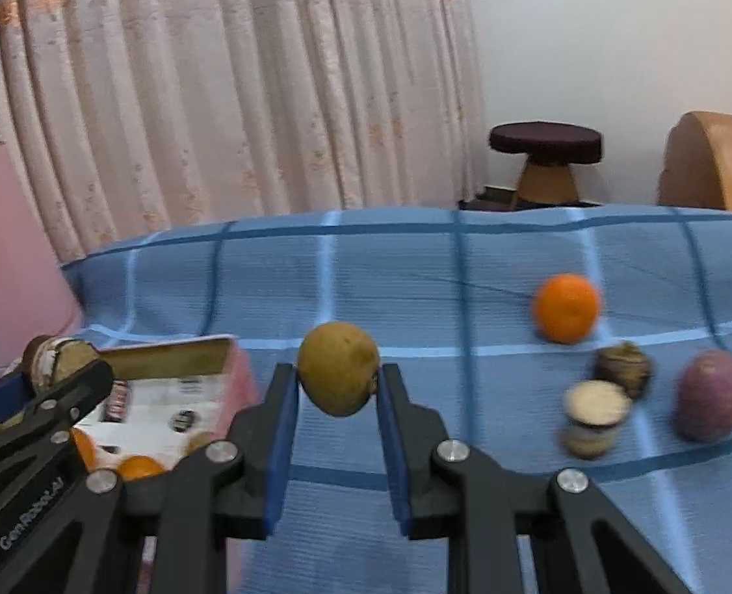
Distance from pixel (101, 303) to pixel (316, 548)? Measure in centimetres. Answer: I'd say 36.1 centimeters.
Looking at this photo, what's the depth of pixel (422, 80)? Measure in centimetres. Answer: It's about 181.2 centimeters away.
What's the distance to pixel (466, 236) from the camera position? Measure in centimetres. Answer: 30.1 centimeters.
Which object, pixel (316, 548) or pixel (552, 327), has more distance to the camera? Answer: Pixel (552, 327) is farther.
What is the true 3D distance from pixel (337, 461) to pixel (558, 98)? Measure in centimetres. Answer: About 248.8 centimeters apart.
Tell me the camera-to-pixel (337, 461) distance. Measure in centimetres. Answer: Maybe 20.2 centimeters.
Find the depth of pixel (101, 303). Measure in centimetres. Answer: That's 37.1 centimeters.
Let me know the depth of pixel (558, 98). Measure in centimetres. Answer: About 198.2 centimeters.
